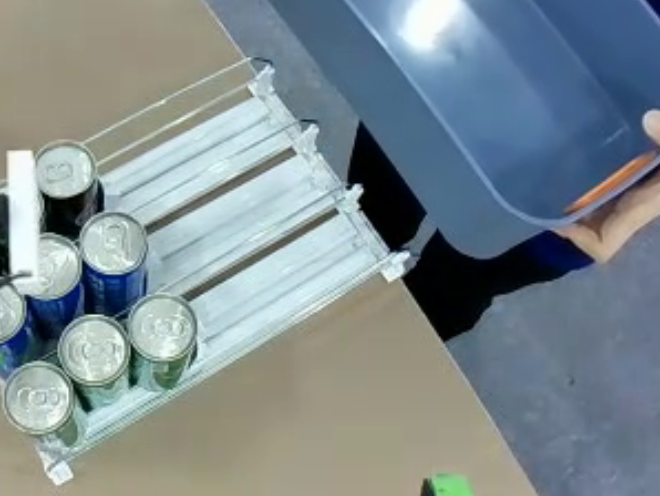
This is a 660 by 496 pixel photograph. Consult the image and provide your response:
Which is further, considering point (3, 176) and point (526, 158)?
point (3, 176)

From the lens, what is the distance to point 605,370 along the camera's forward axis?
1822 mm

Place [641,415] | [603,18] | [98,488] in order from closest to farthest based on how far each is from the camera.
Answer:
[603,18] → [98,488] → [641,415]

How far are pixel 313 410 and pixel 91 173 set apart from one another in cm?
28.7

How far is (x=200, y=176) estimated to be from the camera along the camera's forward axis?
758 mm

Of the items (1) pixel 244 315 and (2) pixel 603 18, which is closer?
(2) pixel 603 18

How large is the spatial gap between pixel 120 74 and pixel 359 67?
0.344 m

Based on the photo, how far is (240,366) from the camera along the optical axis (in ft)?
2.327

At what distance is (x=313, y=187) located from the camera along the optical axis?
0.780 m

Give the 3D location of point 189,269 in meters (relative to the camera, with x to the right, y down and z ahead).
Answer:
(-0.128, 0.019, 0.724)

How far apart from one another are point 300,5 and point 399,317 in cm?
32.7

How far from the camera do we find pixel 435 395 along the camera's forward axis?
0.743 metres

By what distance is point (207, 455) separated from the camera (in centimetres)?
67.5

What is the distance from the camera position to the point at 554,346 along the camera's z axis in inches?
71.15

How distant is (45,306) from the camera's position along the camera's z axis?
558 millimetres

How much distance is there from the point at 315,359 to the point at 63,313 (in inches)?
9.74

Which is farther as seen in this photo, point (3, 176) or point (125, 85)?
point (125, 85)

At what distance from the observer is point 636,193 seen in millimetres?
529

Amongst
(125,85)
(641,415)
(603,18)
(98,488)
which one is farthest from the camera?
(641,415)

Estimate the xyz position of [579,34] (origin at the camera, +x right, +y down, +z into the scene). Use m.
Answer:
(0.199, -0.165, 0.595)

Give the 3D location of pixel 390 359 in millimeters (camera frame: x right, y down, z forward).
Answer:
(58, 104, 745)

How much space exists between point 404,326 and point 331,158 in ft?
3.560

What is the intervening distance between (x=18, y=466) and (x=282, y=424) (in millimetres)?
236
